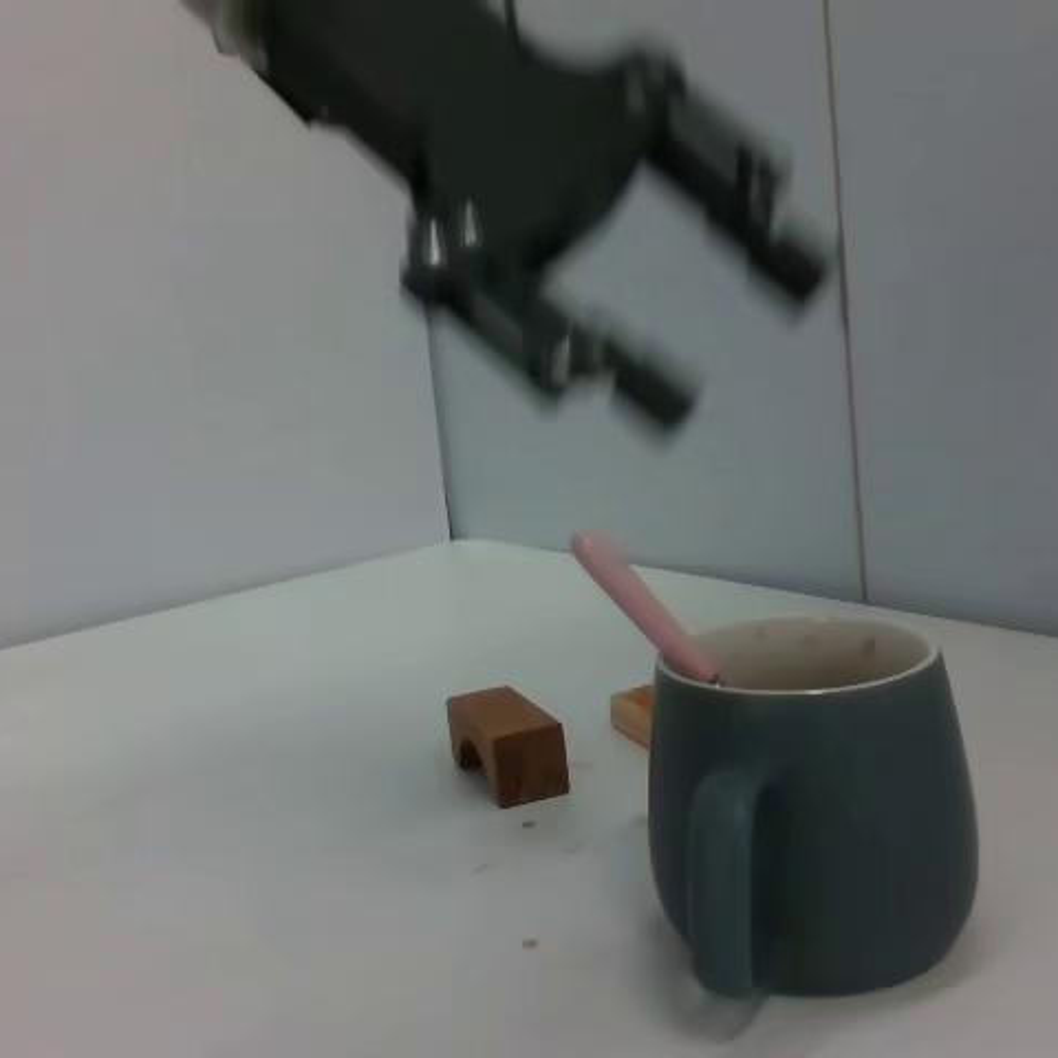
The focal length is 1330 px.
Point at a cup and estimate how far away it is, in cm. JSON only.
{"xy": [812, 810], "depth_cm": 35.1}
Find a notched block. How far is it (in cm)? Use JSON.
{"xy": [508, 737], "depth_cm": 51.4}
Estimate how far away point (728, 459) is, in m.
0.803
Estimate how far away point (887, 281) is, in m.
0.681
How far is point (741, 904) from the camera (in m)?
0.343
